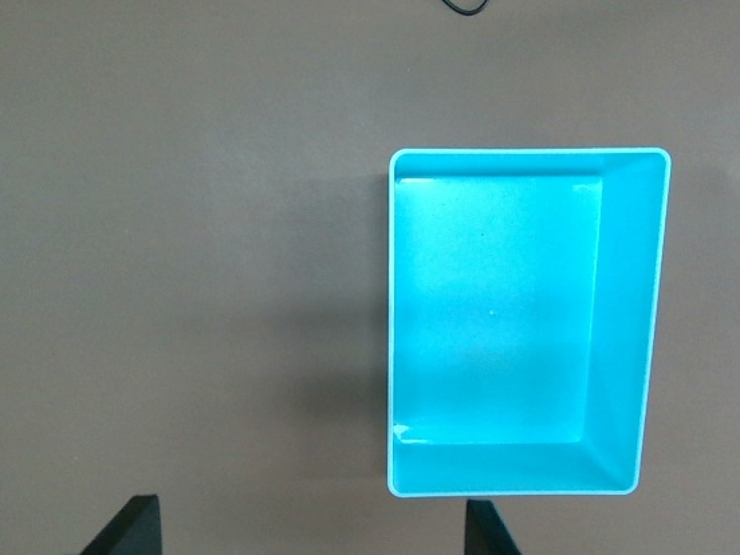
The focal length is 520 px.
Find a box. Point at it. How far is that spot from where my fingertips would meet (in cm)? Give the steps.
Where the fingertips would meet: at (317, 512), depth ~ 16.4 cm
Box: at (630, 323), depth ~ 49.3 cm
Ahead = object depth - fingertip depth = 49.3 - 16.4 = 32.9 cm
Right of the fingertips ~ 27.8 cm
Down from the fingertips ~ -6.0 cm
Straight-line distance = sqrt(ahead**2 + right**2 + down**2) = sqrt(32.9**2 + 27.8**2 + (-6.0)**2) = 43.5 cm
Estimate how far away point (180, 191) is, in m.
0.543
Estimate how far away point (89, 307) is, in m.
0.564
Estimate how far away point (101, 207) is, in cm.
54.6
